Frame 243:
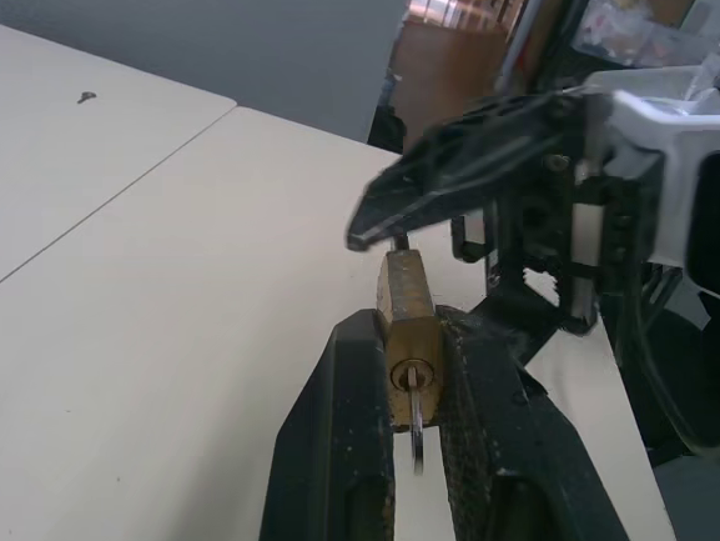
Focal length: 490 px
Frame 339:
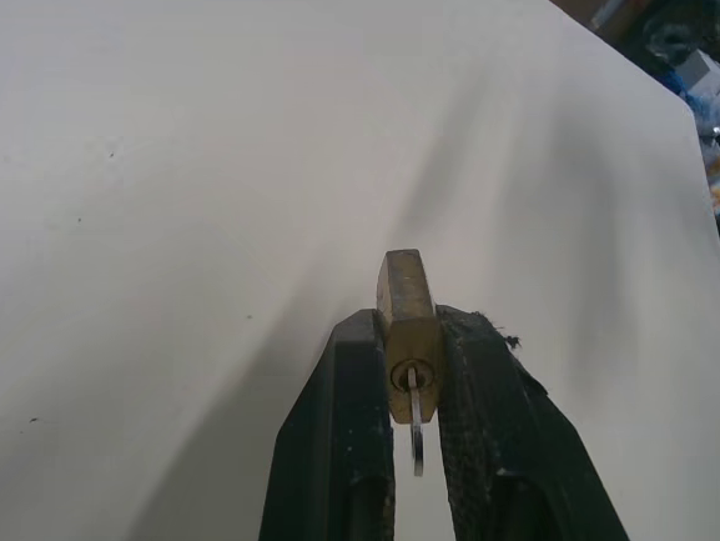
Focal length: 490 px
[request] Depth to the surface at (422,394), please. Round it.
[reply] About 9 cm.
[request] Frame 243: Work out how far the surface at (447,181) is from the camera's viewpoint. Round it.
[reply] About 11 cm.
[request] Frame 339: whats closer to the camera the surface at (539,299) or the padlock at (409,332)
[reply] The padlock at (409,332).
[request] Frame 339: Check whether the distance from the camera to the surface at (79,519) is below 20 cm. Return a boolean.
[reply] True
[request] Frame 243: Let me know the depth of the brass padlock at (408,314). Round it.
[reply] About 9 cm.
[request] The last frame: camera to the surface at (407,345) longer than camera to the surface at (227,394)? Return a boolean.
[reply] False
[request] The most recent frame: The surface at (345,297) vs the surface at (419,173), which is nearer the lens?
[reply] The surface at (345,297).
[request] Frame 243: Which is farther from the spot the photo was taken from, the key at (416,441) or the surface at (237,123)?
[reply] The surface at (237,123).
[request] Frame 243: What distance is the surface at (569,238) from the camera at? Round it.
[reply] About 15 cm.
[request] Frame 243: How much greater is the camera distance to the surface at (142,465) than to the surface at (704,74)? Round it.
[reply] About 4 cm.
